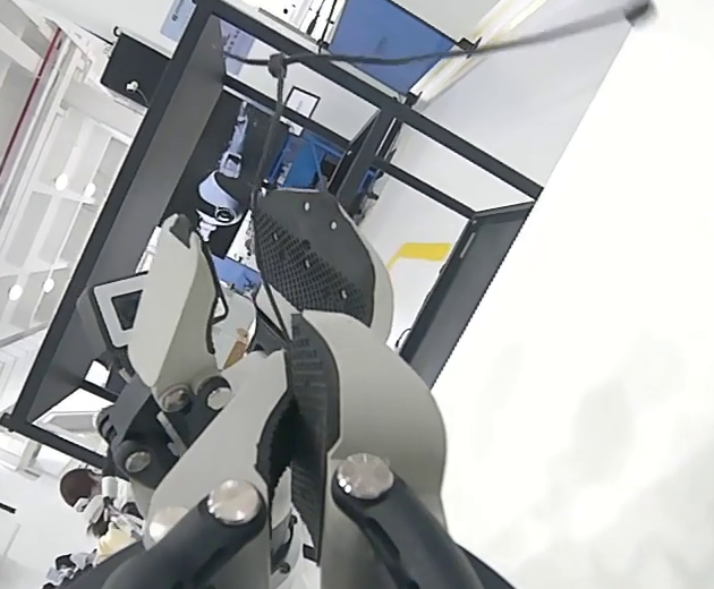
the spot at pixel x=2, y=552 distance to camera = 4.15m
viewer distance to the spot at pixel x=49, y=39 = 4.62m
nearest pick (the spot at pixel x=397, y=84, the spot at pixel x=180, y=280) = The spot at pixel x=180, y=280
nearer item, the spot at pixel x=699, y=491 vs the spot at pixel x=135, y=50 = The spot at pixel x=699, y=491
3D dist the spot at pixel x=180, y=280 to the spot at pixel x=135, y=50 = 4.88m
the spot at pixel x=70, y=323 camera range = 0.86m
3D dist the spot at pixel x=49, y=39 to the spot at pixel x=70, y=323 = 4.92m
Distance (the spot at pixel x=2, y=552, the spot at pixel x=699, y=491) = 5.36m
